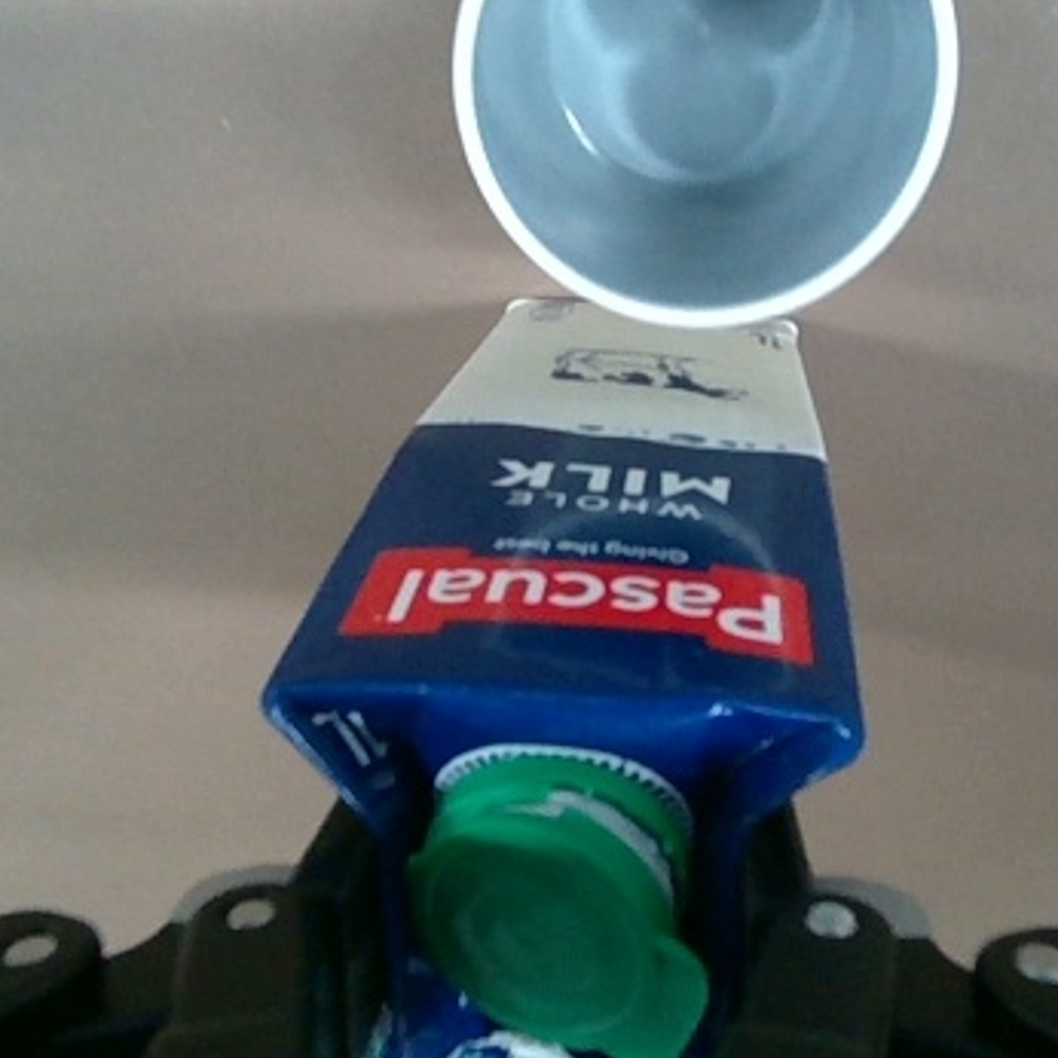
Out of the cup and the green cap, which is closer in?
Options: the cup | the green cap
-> the green cap
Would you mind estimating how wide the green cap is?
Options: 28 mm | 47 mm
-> 28 mm
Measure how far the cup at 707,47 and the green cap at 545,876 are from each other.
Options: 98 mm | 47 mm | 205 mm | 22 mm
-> 205 mm
